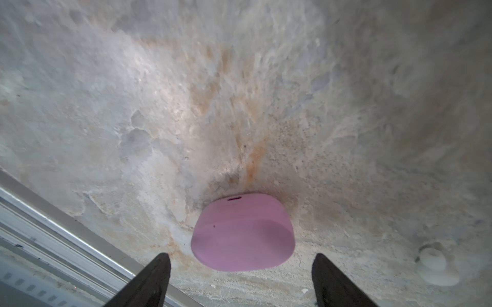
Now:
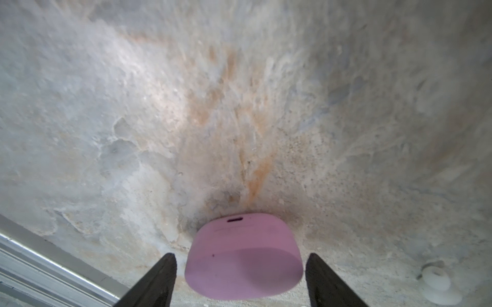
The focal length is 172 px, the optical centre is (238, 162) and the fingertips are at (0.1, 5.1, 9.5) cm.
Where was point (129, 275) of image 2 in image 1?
[144, 254]
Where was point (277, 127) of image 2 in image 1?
[267, 113]
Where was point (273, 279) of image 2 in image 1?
[269, 250]
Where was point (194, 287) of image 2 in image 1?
[199, 259]
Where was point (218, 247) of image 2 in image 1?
[219, 219]
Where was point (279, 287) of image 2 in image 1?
[275, 259]
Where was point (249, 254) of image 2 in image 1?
[245, 225]
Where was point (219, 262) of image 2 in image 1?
[220, 232]
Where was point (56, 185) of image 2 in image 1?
[85, 170]
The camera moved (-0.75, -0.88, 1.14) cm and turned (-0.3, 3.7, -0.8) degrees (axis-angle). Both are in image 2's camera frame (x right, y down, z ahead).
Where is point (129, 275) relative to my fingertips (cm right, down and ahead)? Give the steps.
Match in image 1: (144, 254)
Lens distortion: small
With the camera's turn undone = (144, 254) rotated by (0.3, -3.7, 0.8) degrees = (128, 255)
Shift in y = 255 - 275 = -20 px
Pixels from centre = 255 - 162 = 93 px
Depth = (focal length * move down - pixels from centre * move ahead) / shift = (172 * (-0.88) - 93 * 1.14) / (-20) = (-151.36 - 106.02) / (-20) = -257.38 / (-20) = 12.9 cm
Right of the camera ≈ -8.2 cm
Down from the camera ≈ 7.9 cm
Offset = (right, down, depth) - fingertips = (-8.2, 7.9, 12.9) - (0.1, 5.1, 9.5) = (-8.3, 2.8, 3.4) cm
If I closed now, would that point be between the fingertips? no
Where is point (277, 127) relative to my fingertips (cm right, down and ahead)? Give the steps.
Match in image 1: (267, 113)
Lens distortion: small
With the camera's turn undone = (267, 113) rotated by (0.3, -3.7, 0.8) degrees = (256, 113)
Shift in x = 256 - 277 = -21 px
Pixels from centre = 256 - 238 = 18 px
Depth = (focal length * move right - pixels from centre * move ahead) / shift = (172 * (-0.75) - 18 * 1.14) / (-21) = (-129 - 20.52) / (-21) = -149.52 / (-21) = 7.1 cm
Right of the camera ≈ 1.6 cm
Down from the camera ≈ -1.3 cm
Offset = (right, down, depth) - fingertips = (1.6, -1.3, 7.1) - (0.1, 5.1, 9.5) = (1.5, -6.4, -2.4) cm
If I closed now, would that point be between the fingertips? no
